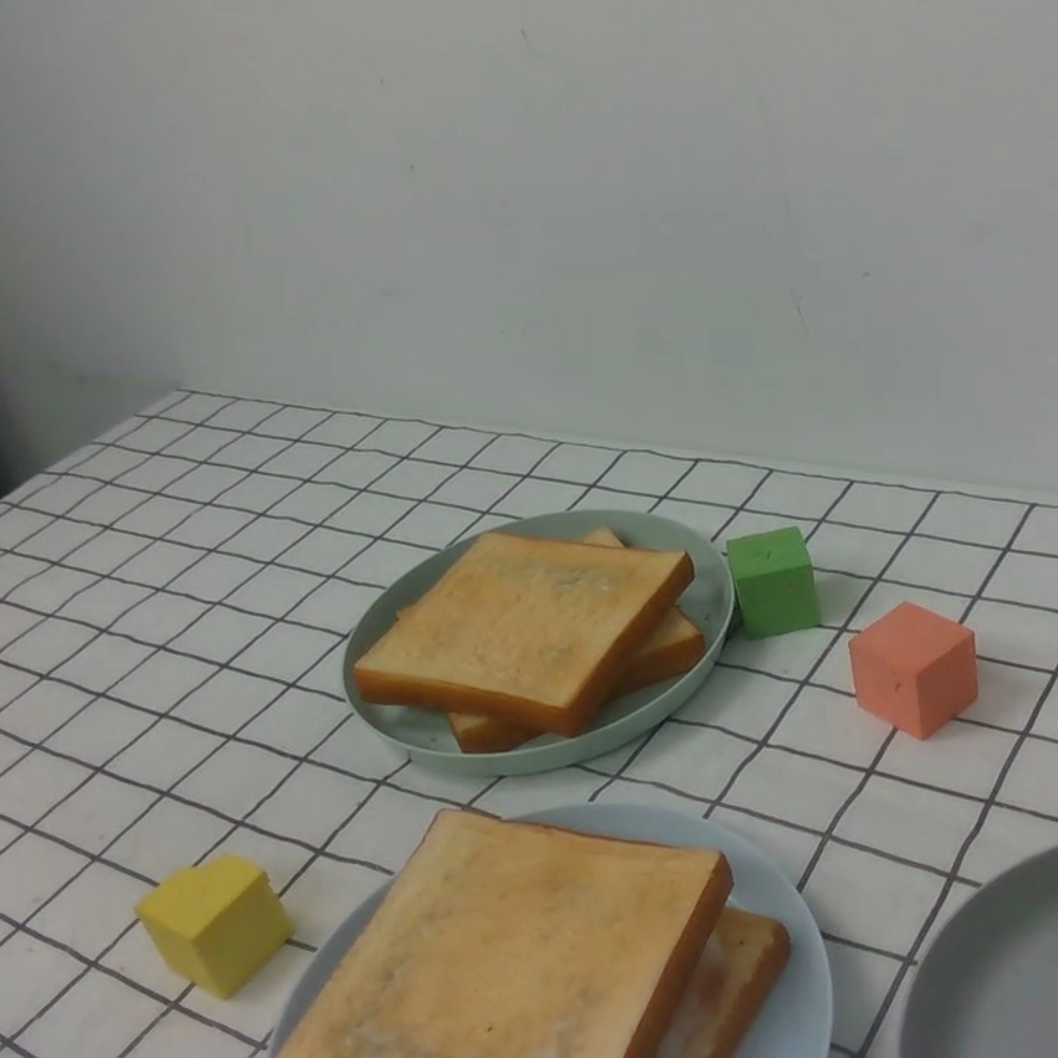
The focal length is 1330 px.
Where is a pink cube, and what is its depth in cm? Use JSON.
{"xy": [916, 648], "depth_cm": 52.5}
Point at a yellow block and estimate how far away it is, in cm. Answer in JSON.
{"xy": [218, 923], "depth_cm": 48.1}
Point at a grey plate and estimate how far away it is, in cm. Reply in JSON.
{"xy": [988, 1004], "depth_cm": 41.9}
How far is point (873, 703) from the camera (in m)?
0.544
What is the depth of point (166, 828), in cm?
58.0
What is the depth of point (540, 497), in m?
0.757
